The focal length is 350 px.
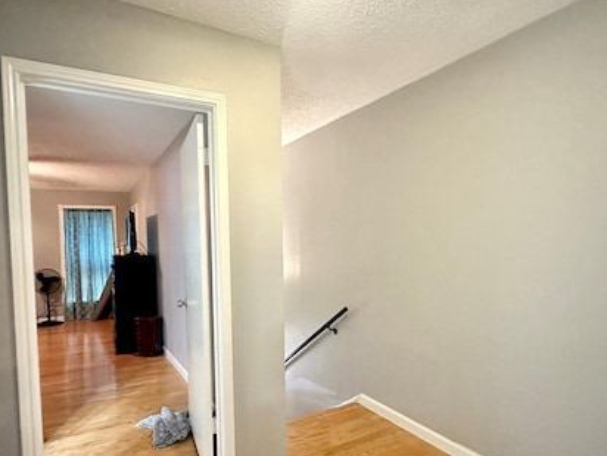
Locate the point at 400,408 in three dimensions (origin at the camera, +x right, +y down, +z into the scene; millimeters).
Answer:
(688, 1312, 2431)

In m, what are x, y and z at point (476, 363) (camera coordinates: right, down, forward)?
(1.00, 0.80, 2.00)

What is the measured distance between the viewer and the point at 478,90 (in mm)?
2088

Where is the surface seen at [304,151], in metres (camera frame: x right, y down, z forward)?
(-0.01, -0.74, 3.66)

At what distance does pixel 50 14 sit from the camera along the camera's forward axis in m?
1.46

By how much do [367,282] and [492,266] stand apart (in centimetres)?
104

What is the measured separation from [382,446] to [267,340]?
1095 millimetres

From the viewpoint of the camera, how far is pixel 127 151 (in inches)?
150

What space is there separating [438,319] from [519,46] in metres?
1.54

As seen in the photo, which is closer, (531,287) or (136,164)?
(531,287)

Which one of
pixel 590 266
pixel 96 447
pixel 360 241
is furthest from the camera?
pixel 360 241

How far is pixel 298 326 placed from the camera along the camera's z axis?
12.3 ft

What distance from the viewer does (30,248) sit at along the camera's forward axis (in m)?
1.35

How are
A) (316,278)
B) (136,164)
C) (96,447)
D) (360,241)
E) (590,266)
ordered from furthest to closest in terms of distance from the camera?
(136,164), (316,278), (360,241), (96,447), (590,266)

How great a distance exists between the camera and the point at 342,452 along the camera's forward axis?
2063 mm

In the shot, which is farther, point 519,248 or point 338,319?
point 338,319

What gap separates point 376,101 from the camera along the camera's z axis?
2.78m

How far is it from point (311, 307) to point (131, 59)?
2.61m

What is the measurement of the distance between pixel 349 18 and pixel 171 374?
11.4ft

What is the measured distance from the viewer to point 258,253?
1836 mm

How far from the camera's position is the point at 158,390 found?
309 centimetres

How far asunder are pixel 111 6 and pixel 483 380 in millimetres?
2609

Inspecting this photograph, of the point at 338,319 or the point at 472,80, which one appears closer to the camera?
the point at 472,80
